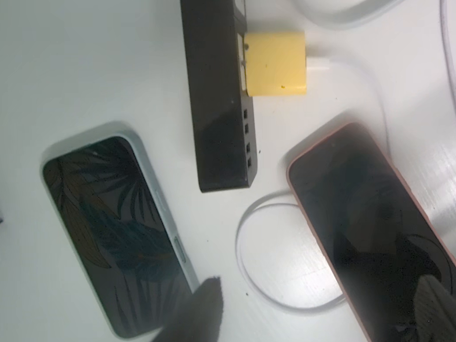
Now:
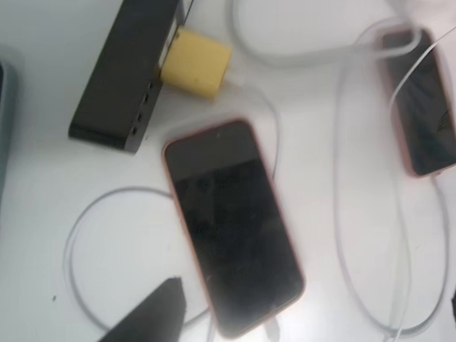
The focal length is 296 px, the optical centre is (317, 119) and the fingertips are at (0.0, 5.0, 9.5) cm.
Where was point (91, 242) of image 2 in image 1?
[252, 252]
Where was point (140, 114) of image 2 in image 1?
[247, 144]
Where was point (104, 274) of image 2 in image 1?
[271, 271]
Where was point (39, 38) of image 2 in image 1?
[137, 99]
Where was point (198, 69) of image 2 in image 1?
[281, 77]
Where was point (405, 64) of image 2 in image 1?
out of view
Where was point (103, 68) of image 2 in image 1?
[200, 121]
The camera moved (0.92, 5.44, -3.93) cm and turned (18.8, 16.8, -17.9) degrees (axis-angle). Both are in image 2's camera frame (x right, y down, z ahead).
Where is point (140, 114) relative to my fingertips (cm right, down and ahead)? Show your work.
In image 1: (247, 144)
Lens distortion: small
Corrected for the turn = (247, 144) rotated by (-18.8, -16.8, 17.9) degrees = (113, 214)
Shift in y = 214 − 114 = 100 px
Pixels from centre = 214 − 119 = 95 px
Depth = (focal length × move down − pixels from centre × move ahead) / shift = (296 × 5.44 − 95 × (-3.93)) / 100 = (1610.24 − (-373.35)) / 100 = 1983.59 / 100 = 19.8 cm
Right of the camera = (x − centre x) × depth / focal length = (140 − 317) × 19.8 / 296 = -11.8 cm
Down from the camera = (y − centre y) × depth / focal length = (114 − 119) × 19.8 / 296 = -0.3 cm
Offset = (right, down, depth) − fingertips = (-11.8, -0.3, 19.8) − (0.0, 5.0, 9.5) = (-11.8, -5.3, 10.3) cm
If I closed now, would that point be between the fingertips? no
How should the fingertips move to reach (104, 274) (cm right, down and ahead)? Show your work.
In image 1: (271, 271)
Lens distortion: small
Corrected for the turn = (271, 271) rotated by (-18.8, -16.8, 17.9) degrees = (59, 411)
Shift in y = 411 − 274 = 137 px
Pixels from centre = 411 − 119 = 292 px
Depth = (focal length × move down − pixels from centre × move ahead) / shift = (296 × 5.44 − 292 × (-3.93)) / 137 = (1610.24 − (-1147.56)) / 137 = 2757.8 / 137 = 20.1 cm
Right of the camera ≈ -14.5 cm
Down from the camera ≈ 9.8 cm
Offset = (right, down, depth) − fingertips = (-14.5, 9.8, 20.1) − (0.0, 5.0, 9.5) = (-14.5, 4.8, 10.6) cm
If I closed now, would that point be between the fingertips? no
